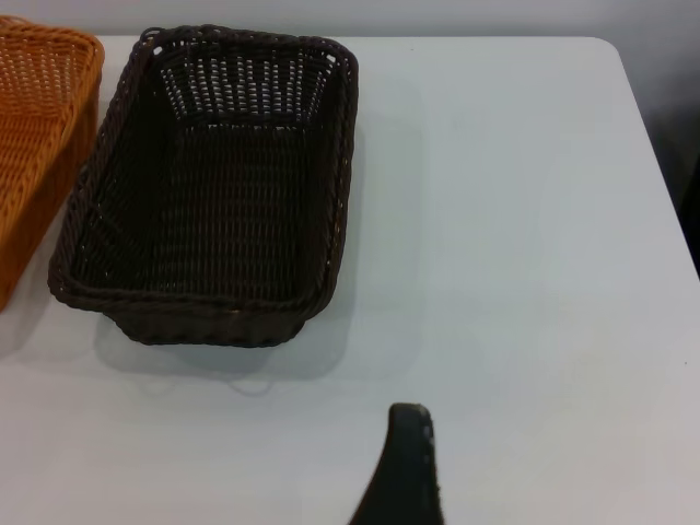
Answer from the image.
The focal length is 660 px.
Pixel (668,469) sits 46.3 cm from the camera.
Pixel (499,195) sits 58.4 cm from the camera.
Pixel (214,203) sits 59.9 cm from the camera.
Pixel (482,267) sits 54.6 cm from the camera.
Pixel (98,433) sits 47.7 cm from the camera.
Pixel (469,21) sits 71.4 cm from the camera.
